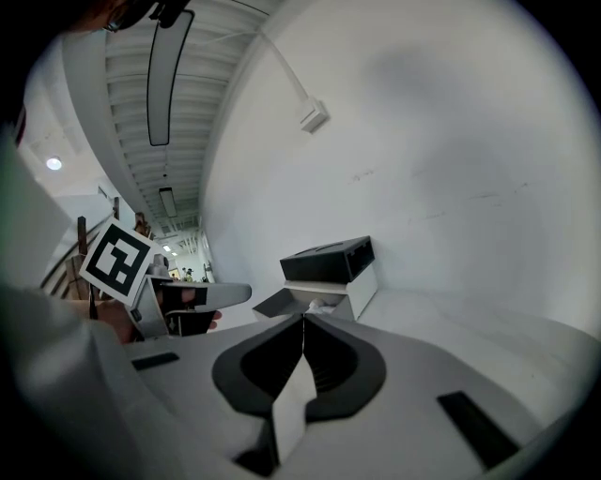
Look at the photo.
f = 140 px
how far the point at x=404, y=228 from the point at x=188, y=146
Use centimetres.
247
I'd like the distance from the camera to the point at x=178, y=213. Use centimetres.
265
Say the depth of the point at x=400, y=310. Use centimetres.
25
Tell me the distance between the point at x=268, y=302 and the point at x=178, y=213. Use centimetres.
369
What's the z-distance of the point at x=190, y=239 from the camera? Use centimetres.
377
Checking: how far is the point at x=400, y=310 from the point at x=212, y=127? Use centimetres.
221
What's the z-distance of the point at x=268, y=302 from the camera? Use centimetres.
39
